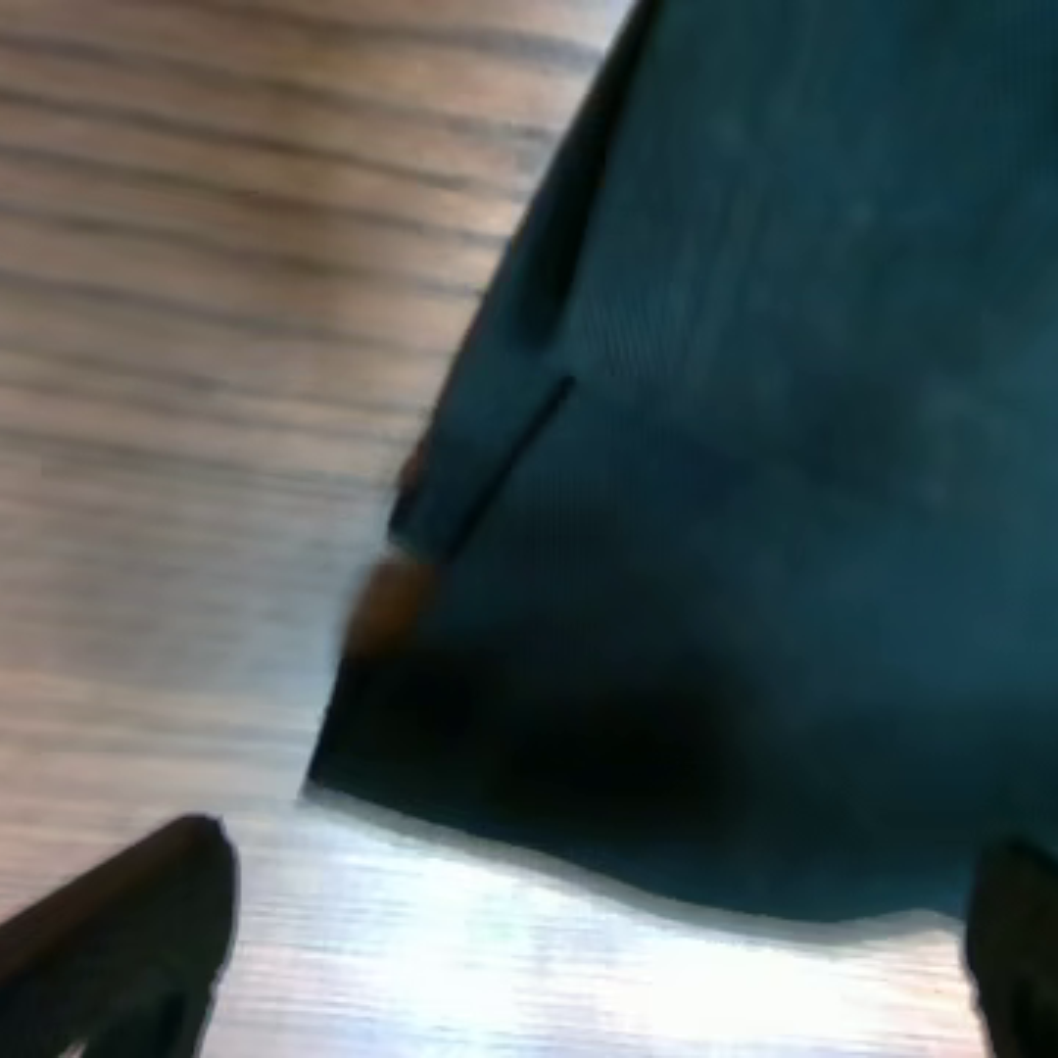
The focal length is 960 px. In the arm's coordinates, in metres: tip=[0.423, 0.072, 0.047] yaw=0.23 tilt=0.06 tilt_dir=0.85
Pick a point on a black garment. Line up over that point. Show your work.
Black garment: pixel (974, 509)
Spot straight below the gripper: (585, 609)
Offset right in the picture ≈ 0.056 m
Offset up in the picture ≈ 0.018 m
Picture right, in the arm's axes = (cos(yaw), sin(yaw)) = (cos(0.23), sin(0.23)) = (0.974, 0.228)
Picture up, in the arm's axes = (-sin(yaw), cos(yaw)) = (-0.228, 0.974)
Move = offset right · picture right + offset up · picture up = 0.056 · (0.974, 0.228) + 0.018 · (-0.228, 0.974) = (0.050, 0.030) m
Target = tip + move = (0.423, 0.072) + (0.050, 0.030) = (0.473, 0.102) m
Distance to move = √(0.050² + 0.030²) = 0.058 m
Lined up already (within 0.02 m)? 0.058 ≥ 0.02, so no
